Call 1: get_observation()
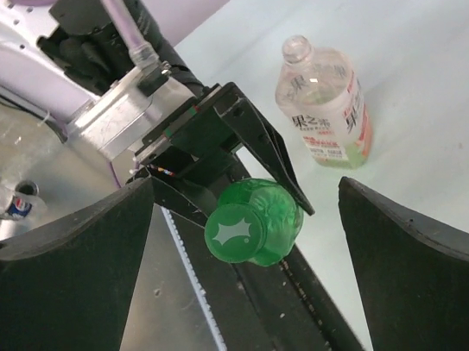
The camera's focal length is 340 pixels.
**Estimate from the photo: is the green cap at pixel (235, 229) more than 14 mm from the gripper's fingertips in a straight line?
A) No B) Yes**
B

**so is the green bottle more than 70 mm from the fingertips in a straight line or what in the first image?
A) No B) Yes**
A

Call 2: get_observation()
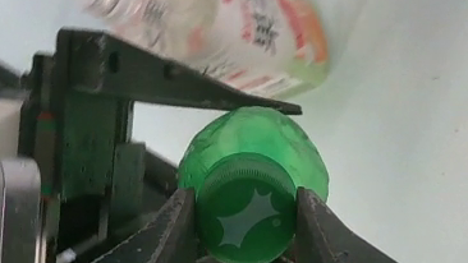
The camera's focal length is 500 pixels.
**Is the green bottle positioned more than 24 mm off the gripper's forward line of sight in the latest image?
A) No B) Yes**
A

